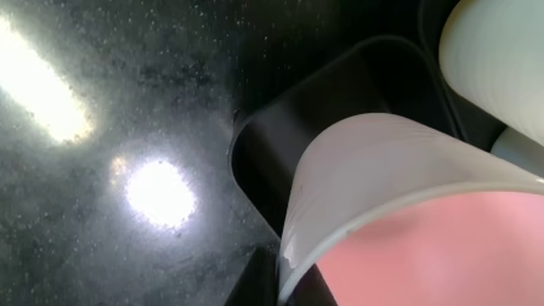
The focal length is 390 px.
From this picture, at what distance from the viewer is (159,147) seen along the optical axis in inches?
7.15

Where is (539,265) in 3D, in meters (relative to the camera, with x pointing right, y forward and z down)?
(0.076, 0.113, 0.032)

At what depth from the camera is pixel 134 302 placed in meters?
0.207

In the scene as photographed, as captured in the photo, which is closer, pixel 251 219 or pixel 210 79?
pixel 210 79

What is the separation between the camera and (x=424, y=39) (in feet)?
0.615

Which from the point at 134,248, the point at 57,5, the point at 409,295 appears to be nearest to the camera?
the point at 409,295

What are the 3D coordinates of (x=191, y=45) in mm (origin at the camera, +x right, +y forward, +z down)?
(-35, 169, -47)

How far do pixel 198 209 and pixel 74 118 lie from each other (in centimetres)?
7.1

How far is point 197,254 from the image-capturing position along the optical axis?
0.674 feet

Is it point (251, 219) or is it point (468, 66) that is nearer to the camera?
point (468, 66)

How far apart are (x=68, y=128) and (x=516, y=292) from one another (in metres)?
0.178

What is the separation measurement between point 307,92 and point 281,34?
0.097ft

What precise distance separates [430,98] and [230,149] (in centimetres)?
10.1

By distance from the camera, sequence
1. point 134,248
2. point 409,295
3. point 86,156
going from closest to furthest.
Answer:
point 409,295 → point 86,156 → point 134,248

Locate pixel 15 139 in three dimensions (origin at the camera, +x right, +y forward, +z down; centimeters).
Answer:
(-11.2, 16.7, -0.6)

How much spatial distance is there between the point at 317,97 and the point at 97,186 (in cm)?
11.2

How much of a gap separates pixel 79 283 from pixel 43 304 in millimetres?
22

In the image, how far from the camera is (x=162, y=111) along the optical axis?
0.176 metres

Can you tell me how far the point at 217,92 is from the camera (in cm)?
17.9

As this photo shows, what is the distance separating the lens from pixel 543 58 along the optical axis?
124 mm

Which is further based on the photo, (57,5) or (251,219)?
(251,219)

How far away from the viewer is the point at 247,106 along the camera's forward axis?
0.184m

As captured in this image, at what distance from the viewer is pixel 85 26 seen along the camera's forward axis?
15.8 cm
